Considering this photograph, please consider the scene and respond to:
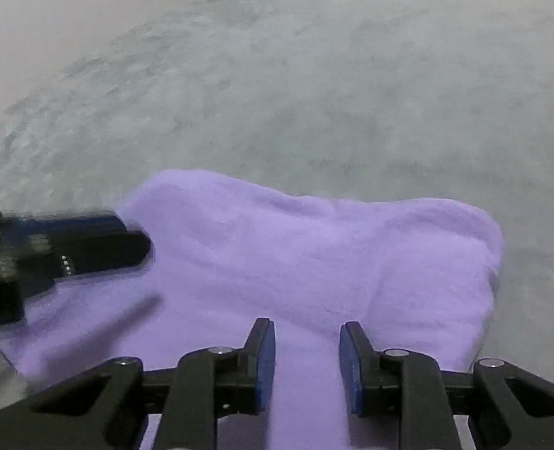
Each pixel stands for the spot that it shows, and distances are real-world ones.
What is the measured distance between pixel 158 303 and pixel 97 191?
0.632ft

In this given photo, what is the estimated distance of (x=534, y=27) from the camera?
419 mm

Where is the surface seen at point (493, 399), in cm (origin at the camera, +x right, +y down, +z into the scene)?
(3.9, 3.2, 6.8)

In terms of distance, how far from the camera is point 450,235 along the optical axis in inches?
6.15

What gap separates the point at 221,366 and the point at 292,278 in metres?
0.071

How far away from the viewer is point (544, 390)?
0.069 metres

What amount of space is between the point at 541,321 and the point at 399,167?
0.443 feet

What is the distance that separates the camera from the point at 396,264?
0.155m

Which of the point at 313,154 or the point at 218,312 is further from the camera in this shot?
the point at 313,154

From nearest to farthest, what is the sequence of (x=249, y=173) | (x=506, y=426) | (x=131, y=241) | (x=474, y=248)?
(x=506, y=426) < (x=474, y=248) < (x=131, y=241) < (x=249, y=173)

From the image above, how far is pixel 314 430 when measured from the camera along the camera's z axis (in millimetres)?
127

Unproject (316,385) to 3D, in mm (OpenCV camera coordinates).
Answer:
(13, 52, 135)

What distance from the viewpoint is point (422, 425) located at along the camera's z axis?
0.215 feet

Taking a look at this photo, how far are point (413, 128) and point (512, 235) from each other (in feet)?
0.405

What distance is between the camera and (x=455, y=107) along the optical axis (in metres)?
0.306

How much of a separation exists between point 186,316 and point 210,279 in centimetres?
1.8

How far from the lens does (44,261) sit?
5.63 inches

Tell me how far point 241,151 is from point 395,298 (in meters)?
0.205

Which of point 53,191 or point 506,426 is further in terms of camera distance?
point 53,191

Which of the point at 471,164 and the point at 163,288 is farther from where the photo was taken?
the point at 471,164

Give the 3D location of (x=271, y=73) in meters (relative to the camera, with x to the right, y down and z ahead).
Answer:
(-0.007, -0.155, 0.430)

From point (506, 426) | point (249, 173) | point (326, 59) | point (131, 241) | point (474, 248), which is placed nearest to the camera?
point (506, 426)

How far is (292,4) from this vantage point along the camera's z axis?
0.659m
